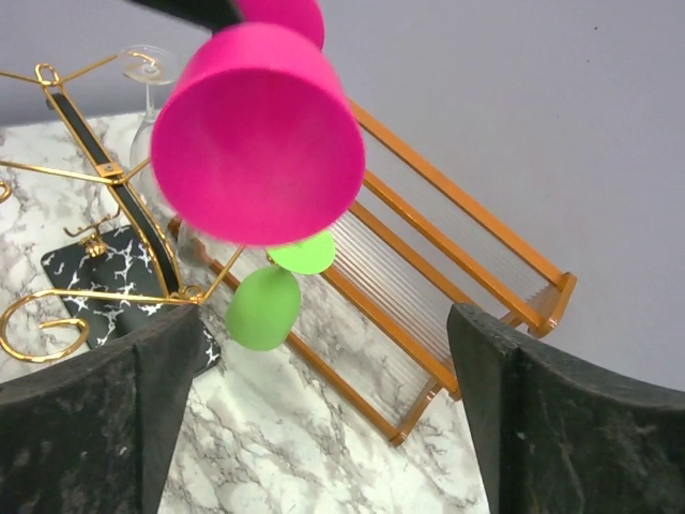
| the point at x=633, y=496 range from camera (mm) | 62 |
| the point at x=360, y=410 camera range (mm) | 632 |
| the point at x=497, y=273 camera distance (mm) | 545 |
| the point at x=437, y=266 distance to camera (mm) | 640 |
| farther of the point at x=143, y=467 and the point at x=488, y=168 | point at x=488, y=168 |
| est. distance the point at x=497, y=273 to the point at x=360, y=410 (mm) | 285 |
| depth at the point at x=259, y=298 (mm) | 458 |
